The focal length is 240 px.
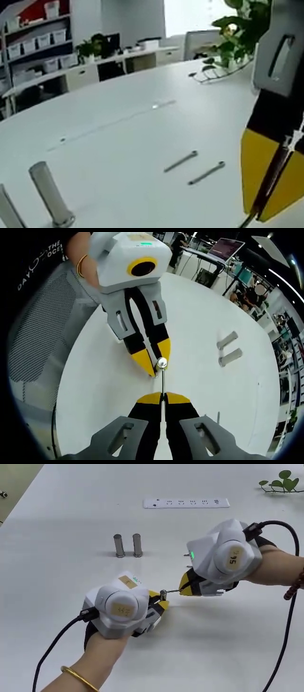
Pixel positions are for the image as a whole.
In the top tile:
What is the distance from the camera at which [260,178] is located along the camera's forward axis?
10.9 cm

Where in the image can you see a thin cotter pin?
[242, 227]

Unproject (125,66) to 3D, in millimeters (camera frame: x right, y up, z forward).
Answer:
(-482, 812, 3999)

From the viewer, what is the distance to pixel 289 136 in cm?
10.9

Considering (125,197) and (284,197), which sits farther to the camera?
(125,197)

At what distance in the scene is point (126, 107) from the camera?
0.558m

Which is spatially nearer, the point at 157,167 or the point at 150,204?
the point at 150,204

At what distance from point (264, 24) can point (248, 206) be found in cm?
68.9

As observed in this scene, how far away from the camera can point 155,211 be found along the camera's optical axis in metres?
0.205

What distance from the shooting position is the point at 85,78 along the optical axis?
9.416 feet

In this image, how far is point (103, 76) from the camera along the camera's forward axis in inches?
144.93

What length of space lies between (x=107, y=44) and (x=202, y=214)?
3.780m

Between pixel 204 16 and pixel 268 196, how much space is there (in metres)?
3.735

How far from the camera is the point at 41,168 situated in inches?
7.66

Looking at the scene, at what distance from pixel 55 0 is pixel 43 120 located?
17.287ft

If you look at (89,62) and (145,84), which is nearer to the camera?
(145,84)

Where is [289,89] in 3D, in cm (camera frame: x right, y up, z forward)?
(6.5, 1.4, 10.3)

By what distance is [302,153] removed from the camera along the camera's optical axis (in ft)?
0.310
